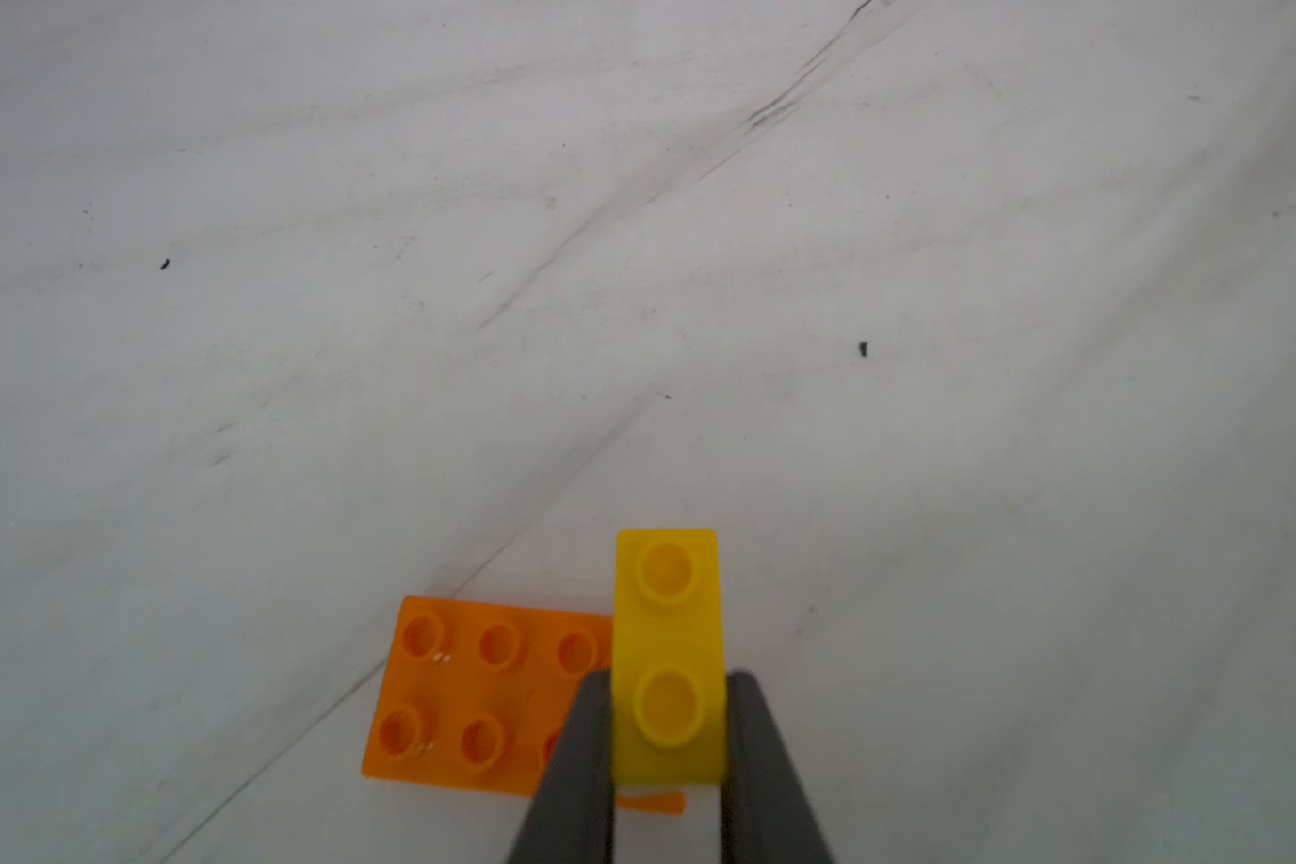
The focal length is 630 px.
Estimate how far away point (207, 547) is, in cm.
15.1
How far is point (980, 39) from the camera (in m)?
0.224
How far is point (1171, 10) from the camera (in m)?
0.229
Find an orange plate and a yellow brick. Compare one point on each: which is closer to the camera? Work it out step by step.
Orange plate: at (483, 663), depth ≈ 12.3 cm
Yellow brick: at (665, 597), depth ≈ 8.3 cm
Compare the depths: 8.3 < 12.3
Answer: yellow brick
